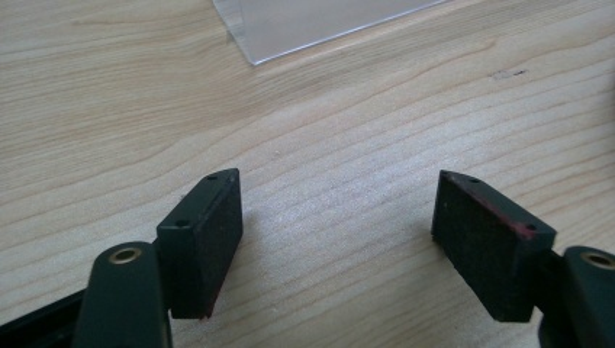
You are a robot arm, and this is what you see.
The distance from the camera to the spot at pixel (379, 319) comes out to 9.3 cm.
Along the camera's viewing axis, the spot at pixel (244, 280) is 9.9 cm out.
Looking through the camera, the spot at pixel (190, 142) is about 12.4 cm away.
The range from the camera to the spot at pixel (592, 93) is 13.7 cm.
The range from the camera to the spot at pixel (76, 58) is 14.7 cm.
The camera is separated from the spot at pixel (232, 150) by 12.2 cm.
